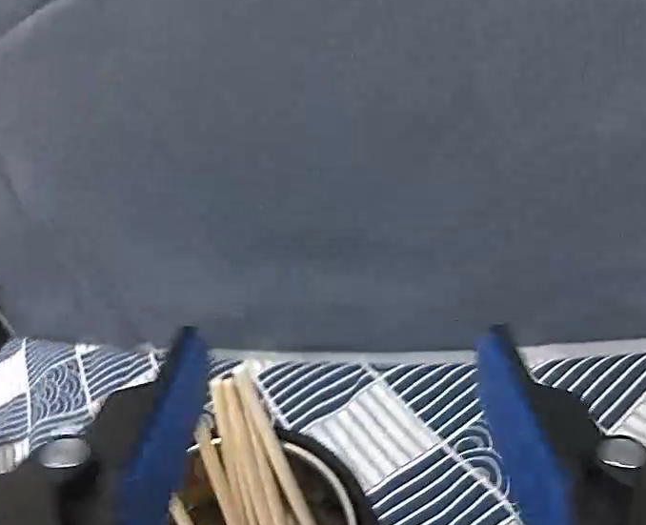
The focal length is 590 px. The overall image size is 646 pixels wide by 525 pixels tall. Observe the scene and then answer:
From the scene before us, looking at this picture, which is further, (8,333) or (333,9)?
(8,333)

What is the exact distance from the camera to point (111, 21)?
0.311 metres

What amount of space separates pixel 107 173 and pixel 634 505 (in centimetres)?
39.8

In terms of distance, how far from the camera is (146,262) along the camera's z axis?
44.9cm

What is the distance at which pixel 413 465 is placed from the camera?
353 mm

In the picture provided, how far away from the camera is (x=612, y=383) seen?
0.339m

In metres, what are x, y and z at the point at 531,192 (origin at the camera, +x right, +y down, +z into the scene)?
(0.114, -0.036, 0.304)

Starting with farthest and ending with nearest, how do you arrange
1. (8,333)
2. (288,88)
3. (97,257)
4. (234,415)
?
(8,333), (97,257), (288,88), (234,415)

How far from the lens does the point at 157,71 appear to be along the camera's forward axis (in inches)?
12.83

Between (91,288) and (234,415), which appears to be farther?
(91,288)

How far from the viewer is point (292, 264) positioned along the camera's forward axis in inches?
15.67

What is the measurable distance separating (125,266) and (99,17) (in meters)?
0.214

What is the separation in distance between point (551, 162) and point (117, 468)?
0.270 metres

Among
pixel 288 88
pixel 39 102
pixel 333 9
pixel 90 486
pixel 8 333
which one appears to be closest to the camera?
pixel 90 486

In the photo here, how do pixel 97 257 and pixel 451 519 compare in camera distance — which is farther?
pixel 97 257

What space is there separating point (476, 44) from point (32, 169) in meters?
0.353

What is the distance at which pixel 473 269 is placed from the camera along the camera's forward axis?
35.3cm

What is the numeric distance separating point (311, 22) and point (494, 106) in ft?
0.335

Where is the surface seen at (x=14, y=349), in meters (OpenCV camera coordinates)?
(-0.359, 0.110, 0.614)

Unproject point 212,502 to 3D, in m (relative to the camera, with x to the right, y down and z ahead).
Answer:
(-0.043, 0.096, 0.216)

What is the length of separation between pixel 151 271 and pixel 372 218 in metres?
0.200

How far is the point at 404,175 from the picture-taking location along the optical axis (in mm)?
322

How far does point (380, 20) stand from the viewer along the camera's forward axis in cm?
26.6
